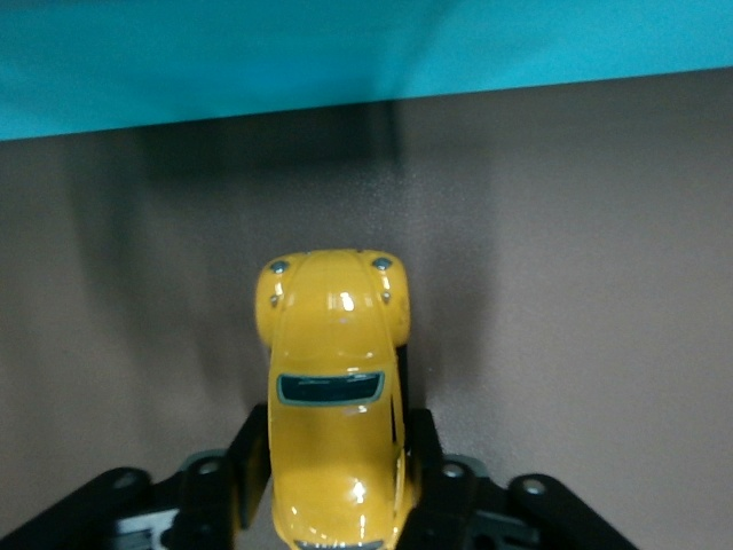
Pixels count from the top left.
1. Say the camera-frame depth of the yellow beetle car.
12.8 cm.
